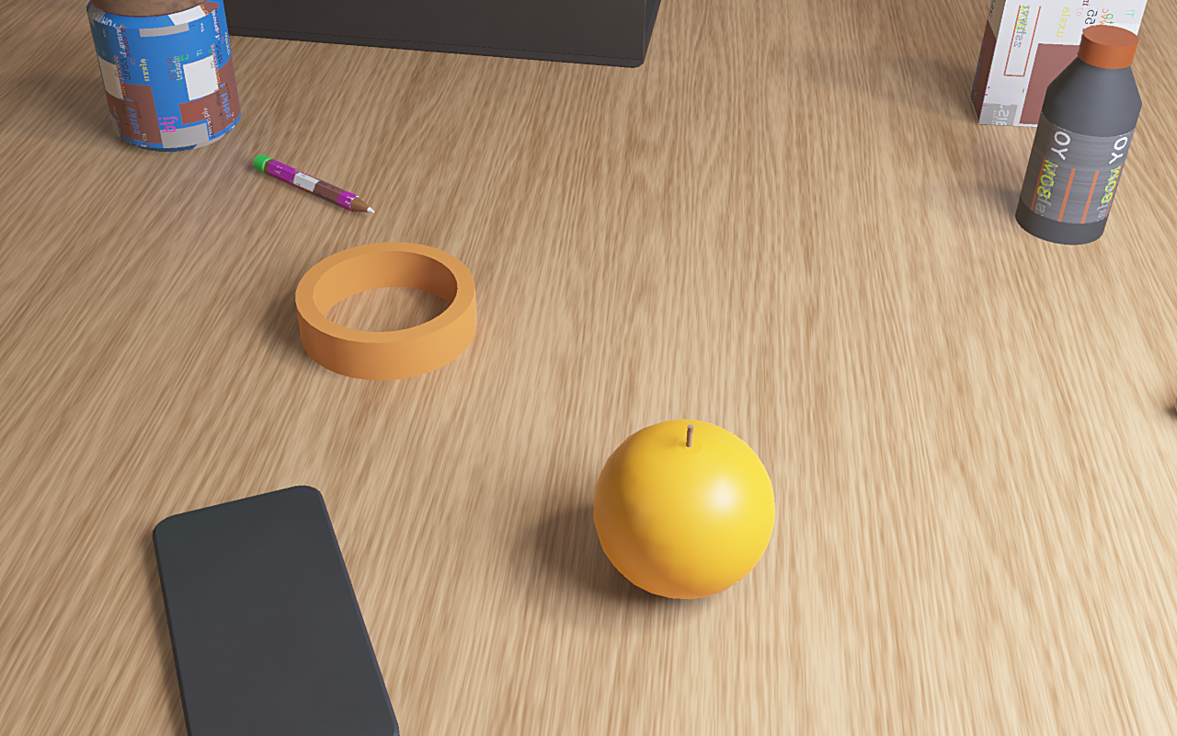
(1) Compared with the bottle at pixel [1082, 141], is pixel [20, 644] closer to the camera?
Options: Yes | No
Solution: Yes
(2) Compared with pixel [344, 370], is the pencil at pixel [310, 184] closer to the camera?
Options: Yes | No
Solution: No
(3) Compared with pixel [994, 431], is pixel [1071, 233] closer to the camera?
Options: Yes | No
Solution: No
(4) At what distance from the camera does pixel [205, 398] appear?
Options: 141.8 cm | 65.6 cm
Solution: 65.6 cm
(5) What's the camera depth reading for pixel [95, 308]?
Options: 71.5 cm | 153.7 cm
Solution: 71.5 cm
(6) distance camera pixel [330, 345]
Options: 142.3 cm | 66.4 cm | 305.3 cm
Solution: 66.4 cm
